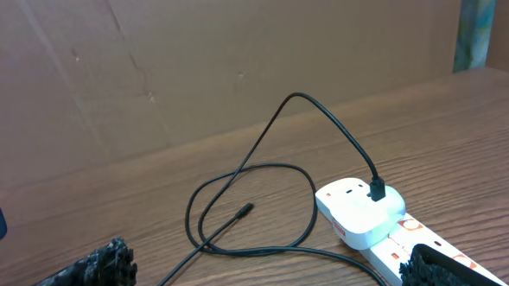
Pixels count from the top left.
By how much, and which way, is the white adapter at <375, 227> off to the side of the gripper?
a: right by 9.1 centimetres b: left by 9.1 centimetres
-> a
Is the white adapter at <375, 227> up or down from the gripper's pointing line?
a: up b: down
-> b
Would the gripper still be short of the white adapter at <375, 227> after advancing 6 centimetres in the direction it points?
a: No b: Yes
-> b
